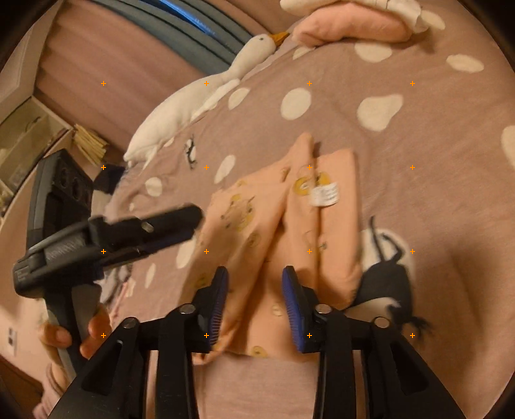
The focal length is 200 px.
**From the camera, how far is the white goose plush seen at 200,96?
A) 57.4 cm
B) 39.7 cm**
A

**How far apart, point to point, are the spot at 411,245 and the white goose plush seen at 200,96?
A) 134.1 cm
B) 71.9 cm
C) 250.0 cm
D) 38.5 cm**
B

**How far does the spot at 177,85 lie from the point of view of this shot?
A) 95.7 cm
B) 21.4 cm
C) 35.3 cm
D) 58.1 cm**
A

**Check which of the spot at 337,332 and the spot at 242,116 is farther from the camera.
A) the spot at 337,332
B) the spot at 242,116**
B

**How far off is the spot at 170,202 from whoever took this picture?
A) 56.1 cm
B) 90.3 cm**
A

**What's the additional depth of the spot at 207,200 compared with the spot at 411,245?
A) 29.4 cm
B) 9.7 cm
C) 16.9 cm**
A

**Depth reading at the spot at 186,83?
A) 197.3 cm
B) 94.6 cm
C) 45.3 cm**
B

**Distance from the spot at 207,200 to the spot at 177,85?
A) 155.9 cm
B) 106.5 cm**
B

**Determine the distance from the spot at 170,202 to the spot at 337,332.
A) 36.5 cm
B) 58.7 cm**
B

